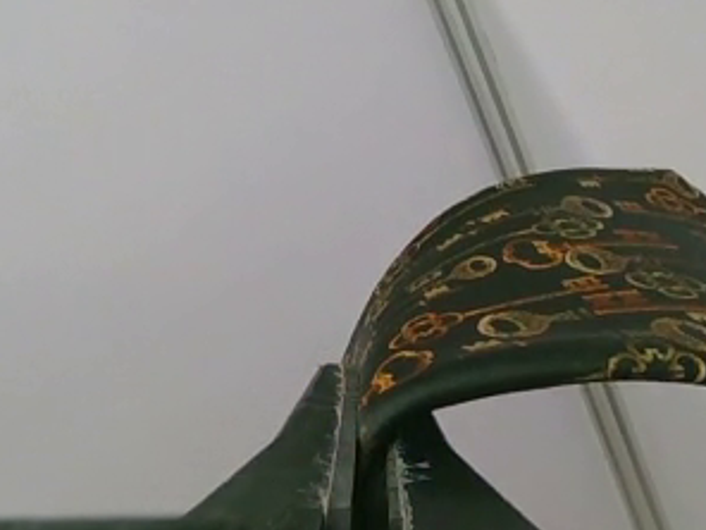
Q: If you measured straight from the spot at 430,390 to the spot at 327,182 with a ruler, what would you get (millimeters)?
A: 739
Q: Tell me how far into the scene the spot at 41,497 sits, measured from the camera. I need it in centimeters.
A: 74.5
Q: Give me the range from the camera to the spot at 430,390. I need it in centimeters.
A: 10.7
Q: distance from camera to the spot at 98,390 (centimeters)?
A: 76.1
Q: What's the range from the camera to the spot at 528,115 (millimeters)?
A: 886
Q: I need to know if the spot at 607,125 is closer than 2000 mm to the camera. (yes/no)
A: Yes.
